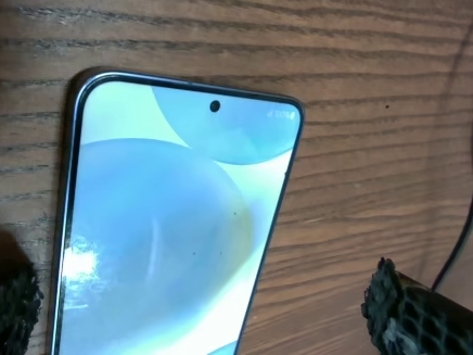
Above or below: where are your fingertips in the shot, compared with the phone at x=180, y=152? below
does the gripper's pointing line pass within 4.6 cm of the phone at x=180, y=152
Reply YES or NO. YES
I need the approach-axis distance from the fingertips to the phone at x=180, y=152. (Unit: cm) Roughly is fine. 2 cm
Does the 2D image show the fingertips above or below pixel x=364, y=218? below
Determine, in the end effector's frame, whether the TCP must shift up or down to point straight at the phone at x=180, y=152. up
